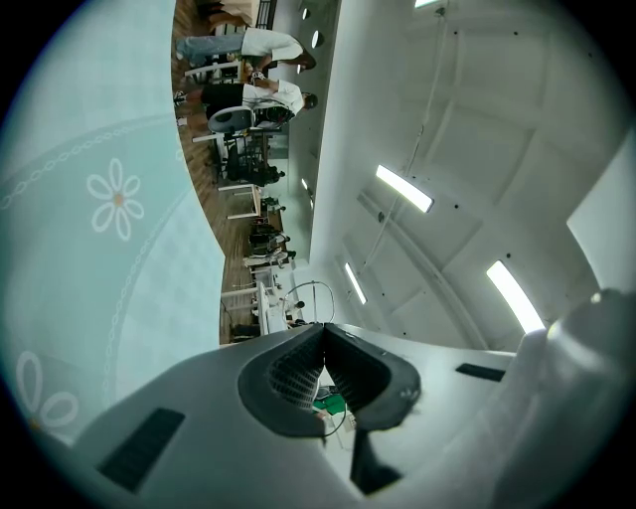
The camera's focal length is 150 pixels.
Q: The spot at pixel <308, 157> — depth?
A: The depth is 5886 mm.
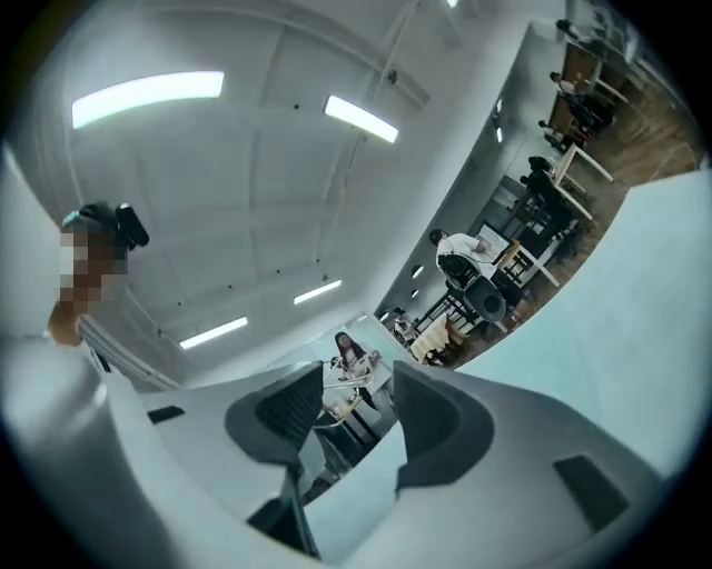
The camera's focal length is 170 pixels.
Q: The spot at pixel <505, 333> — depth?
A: The depth is 1840 mm.
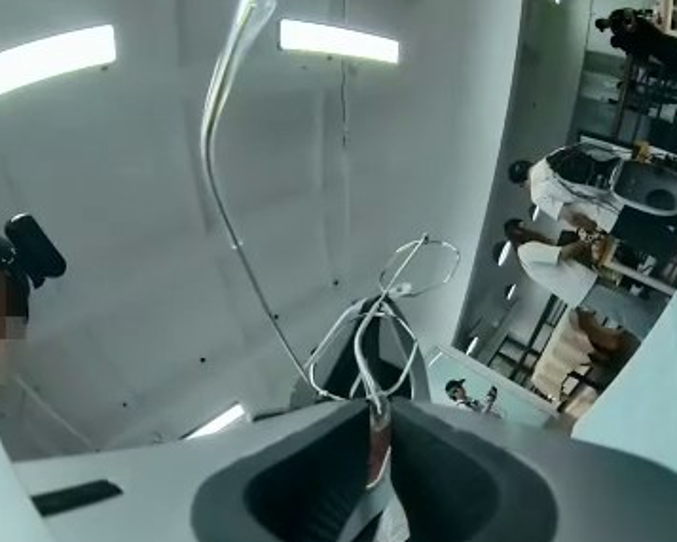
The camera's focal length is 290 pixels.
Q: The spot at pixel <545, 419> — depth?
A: The depth is 3489 mm.
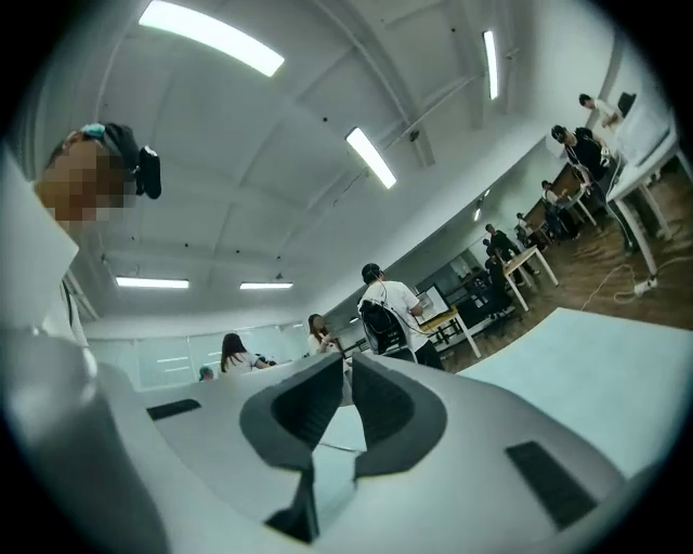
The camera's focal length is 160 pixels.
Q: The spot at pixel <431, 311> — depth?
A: The depth is 2471 mm.
